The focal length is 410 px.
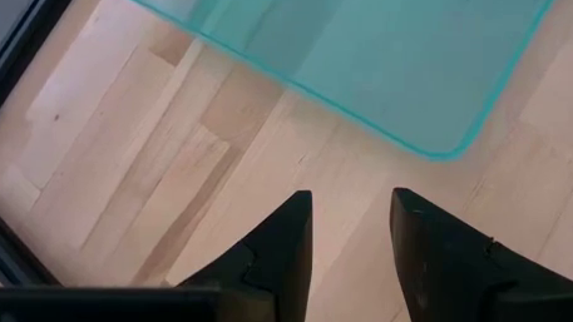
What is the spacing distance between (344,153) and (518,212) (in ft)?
0.359

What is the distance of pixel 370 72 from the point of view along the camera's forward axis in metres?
0.272

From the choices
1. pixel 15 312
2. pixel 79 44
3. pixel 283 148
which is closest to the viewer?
pixel 15 312

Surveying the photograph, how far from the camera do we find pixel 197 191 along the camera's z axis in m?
0.302

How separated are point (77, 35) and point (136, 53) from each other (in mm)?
73

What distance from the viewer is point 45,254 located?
339 mm

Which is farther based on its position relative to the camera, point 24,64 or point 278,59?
point 24,64

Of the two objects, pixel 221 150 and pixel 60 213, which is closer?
pixel 221 150

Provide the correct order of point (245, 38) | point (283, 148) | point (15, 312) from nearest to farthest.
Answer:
point (15, 312)
point (283, 148)
point (245, 38)

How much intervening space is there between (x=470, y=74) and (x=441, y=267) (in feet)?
0.697

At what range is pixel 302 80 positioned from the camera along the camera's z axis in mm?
288

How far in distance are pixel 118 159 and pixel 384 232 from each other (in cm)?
21.6

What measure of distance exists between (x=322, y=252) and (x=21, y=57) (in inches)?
13.13

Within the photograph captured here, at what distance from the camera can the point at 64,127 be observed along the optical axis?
0.357 meters

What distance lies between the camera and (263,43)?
0.995ft

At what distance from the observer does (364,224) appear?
0.843 feet

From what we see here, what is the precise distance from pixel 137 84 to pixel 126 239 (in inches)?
4.93

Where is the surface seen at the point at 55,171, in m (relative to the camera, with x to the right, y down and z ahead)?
(-0.195, 0.008, 0.352)

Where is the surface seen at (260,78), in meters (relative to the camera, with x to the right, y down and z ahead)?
(-0.019, -0.062, 0.300)

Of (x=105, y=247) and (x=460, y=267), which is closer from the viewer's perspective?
(x=460, y=267)

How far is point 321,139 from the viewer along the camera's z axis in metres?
0.276

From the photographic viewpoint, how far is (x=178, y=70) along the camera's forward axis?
326mm

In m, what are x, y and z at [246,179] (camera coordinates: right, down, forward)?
(-0.028, 0.013, 0.290)
